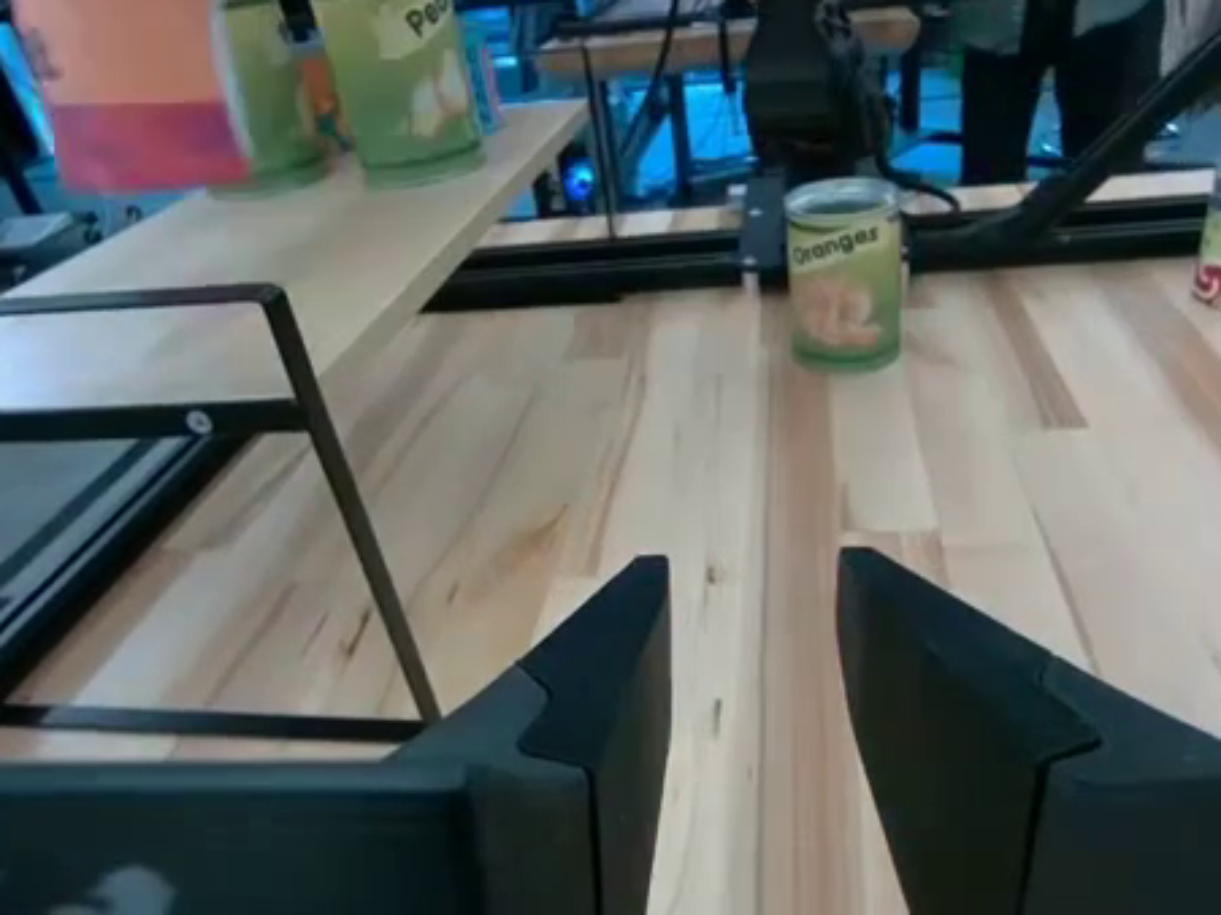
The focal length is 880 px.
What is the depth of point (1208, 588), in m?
0.350
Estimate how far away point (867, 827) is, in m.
0.280
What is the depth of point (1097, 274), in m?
0.604
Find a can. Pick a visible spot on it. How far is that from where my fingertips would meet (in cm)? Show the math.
Where the fingertips would meet: at (750, 589), depth: about 11.0 cm
Can: at (843, 209), depth: about 48.3 cm
Ahead = object depth - fingertip depth = 48.3 - 11.0 = 37.3 cm
Right of the fingertips: about 8.6 cm
Down from the fingertips: about -14.4 cm
Distance = sqrt(ahead^2 + right^2 + down^2) = sqrt(37.3^2 + 8.6^2 + (-14.4)^2) = 40.9 cm
